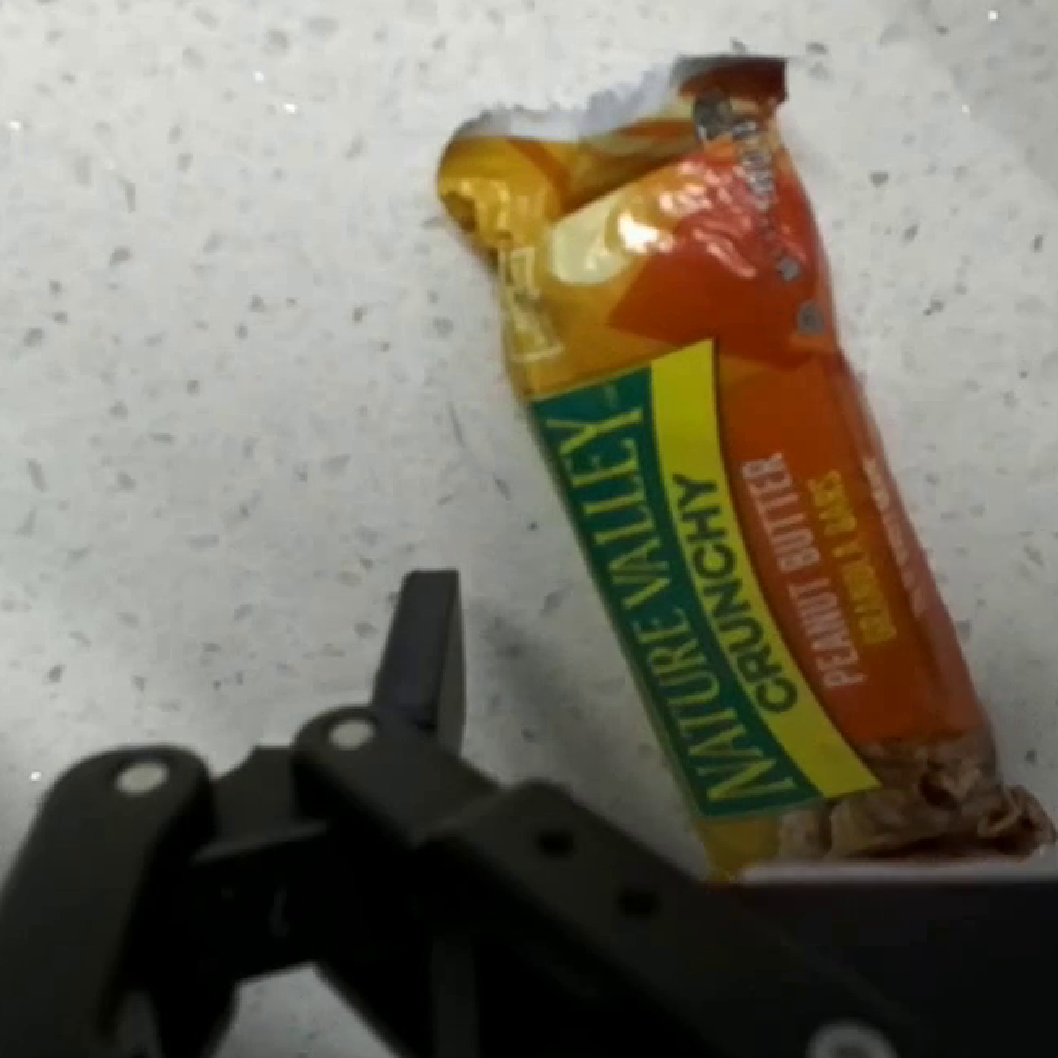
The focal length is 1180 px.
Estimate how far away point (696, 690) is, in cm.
15.7
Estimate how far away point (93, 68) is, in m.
0.157
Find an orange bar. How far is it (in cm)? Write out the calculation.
Position in the image: (726, 492)
Endpoints: (580, 544), (880, 439)
Apparent size = √((880 − 580)² + (544 − 439)²) = 318 px
Physical size ≈ 3.9 cm
Distance from the camera = focal length × physical size / apparent size = 1180 × 3.9 / 318 = 14.5 cm
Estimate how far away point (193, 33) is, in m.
0.154
